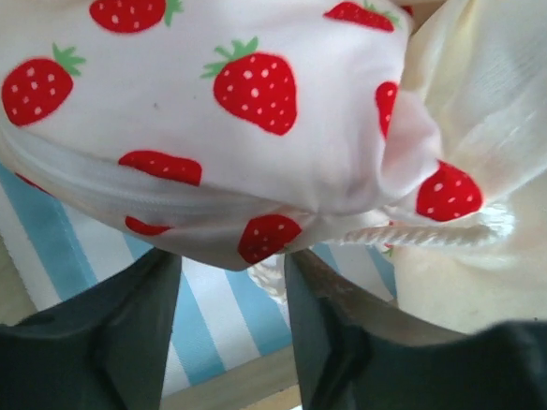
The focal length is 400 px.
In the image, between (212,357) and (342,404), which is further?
(212,357)

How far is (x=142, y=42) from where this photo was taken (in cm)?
8.3

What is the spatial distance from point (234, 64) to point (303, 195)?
0.03m

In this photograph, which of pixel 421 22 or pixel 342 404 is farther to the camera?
pixel 421 22

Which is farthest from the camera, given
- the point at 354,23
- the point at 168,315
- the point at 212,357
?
the point at 212,357

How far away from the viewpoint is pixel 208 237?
0.09 meters

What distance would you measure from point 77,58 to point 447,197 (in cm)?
8.4

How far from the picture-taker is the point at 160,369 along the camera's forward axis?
0.11 m

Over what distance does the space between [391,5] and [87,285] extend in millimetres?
172

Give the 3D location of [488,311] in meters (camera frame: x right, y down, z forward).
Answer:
(0.072, 0.036, 0.141)

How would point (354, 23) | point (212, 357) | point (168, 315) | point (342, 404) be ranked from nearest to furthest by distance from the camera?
1. point (342, 404)
2. point (354, 23)
3. point (168, 315)
4. point (212, 357)

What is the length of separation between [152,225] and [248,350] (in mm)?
142

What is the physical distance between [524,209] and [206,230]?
0.287 feet

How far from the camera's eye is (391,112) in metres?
0.09

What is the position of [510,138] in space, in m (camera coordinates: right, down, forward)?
(0.051, -0.015, 0.091)

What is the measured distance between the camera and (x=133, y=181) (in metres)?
0.08

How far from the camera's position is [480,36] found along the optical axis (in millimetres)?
98

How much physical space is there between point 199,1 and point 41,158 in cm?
4.9

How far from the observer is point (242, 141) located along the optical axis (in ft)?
0.27

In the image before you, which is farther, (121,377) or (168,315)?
(168,315)

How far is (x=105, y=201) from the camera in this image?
0.09 meters

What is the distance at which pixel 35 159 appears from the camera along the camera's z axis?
0.282 ft

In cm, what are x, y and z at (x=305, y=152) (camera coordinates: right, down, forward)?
(0.6, -1.1, 8.3)
